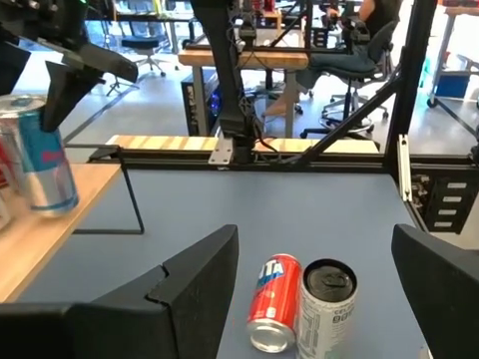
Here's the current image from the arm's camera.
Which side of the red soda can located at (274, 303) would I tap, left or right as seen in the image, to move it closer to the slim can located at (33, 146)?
Right.

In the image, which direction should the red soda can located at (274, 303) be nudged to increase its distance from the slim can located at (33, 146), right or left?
Right.

